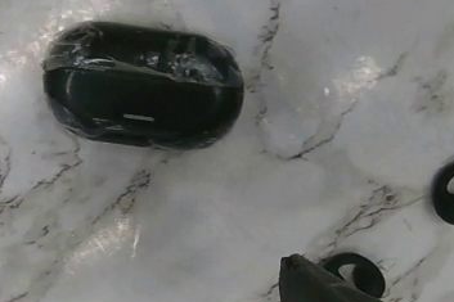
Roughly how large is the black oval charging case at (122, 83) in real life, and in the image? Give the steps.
Physical size ≈ 6.4 cm
Edges: (44, 73), (241, 99)
Size in the image = √((241 − 44)² + (99 − 73)²) = 199 px
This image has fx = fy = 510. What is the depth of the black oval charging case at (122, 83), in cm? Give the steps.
Distance = focal length × physical size ÷ size in the image = 510 × 6.4 ÷ 199 = 16.4 cm
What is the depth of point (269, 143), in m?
0.190
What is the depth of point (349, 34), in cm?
17.5
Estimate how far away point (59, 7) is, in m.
0.175
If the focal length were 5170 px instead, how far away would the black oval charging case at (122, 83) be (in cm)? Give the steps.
Distance = focal length × physical size ÷ size in the image = 5170 × 6.4 ÷ 199 = 166.3 cm
